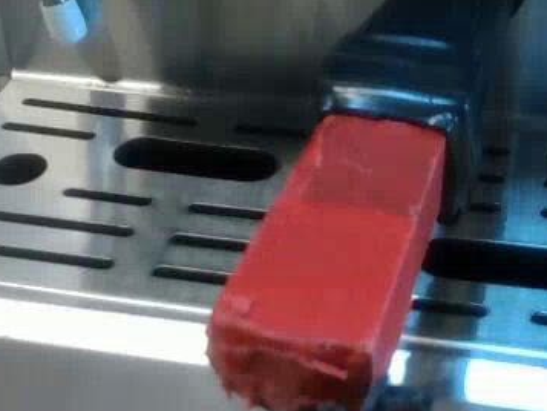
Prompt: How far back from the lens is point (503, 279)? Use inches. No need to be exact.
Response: Around 11 in.

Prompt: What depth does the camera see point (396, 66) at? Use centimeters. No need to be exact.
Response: Around 17 cm.

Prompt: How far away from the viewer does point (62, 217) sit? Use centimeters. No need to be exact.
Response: Around 31 cm.

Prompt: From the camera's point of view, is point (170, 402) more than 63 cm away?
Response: No.

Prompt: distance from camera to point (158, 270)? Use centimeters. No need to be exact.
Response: Around 28 cm.

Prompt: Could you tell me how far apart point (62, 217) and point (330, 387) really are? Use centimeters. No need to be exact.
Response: Around 20 cm.

